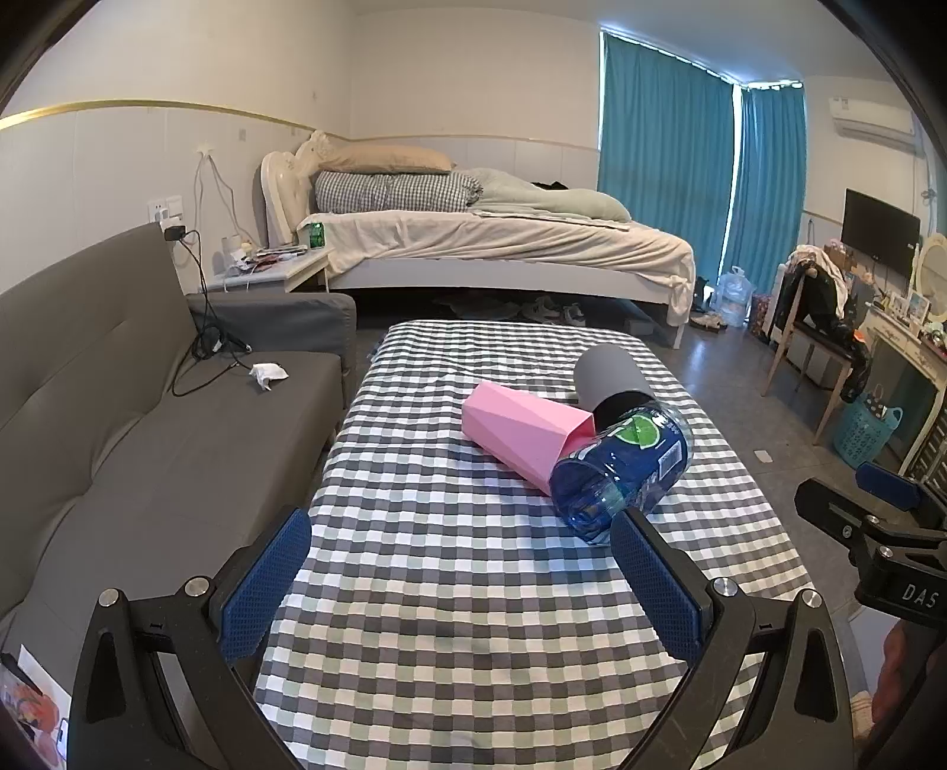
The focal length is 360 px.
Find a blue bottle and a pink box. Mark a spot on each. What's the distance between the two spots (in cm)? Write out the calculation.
Blue bottle: pixel (636, 461), depth: about 20.9 cm
Pink box: pixel (527, 431), depth: about 25.0 cm
Difference in the image plane: about 6.6 cm
Depth difference = 25.0 - 20.9 = 4.1 cm
Total distance = sqrt(difference in the image plane^2 + depth difference^2) = sqrt(6.6^2 + 4.1^2) = 7.8 cm
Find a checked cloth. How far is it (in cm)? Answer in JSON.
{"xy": [445, 626], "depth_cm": 17.8}
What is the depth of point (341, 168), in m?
1.536
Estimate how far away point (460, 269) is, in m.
1.559
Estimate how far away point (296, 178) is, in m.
1.444
